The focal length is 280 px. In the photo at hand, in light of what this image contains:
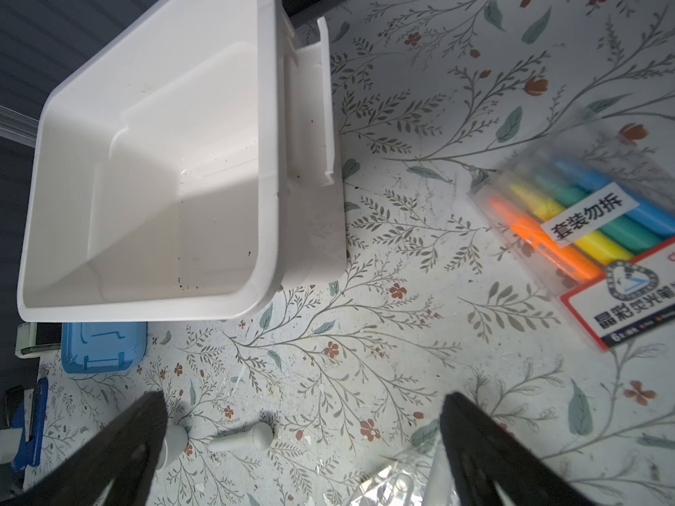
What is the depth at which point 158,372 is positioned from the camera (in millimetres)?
403

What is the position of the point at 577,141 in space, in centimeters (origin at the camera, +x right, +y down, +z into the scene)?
(18.4, -8.2, 24.3)

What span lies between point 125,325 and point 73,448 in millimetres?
250

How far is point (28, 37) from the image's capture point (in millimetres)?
385

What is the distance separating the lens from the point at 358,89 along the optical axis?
12.81 inches

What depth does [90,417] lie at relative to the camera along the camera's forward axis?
17.87 inches

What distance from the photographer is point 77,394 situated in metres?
0.477

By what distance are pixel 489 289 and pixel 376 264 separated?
0.098 metres

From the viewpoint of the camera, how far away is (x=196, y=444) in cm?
35.8

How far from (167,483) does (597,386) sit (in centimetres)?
48.6

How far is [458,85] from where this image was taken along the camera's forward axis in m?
0.285

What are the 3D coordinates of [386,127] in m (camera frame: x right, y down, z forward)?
(0.049, -0.125, 0.307)

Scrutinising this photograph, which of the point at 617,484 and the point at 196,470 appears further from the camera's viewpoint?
the point at 196,470

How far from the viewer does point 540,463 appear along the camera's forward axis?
0.242 ft

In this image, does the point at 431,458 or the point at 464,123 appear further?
the point at 464,123

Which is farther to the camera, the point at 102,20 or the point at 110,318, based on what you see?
the point at 102,20
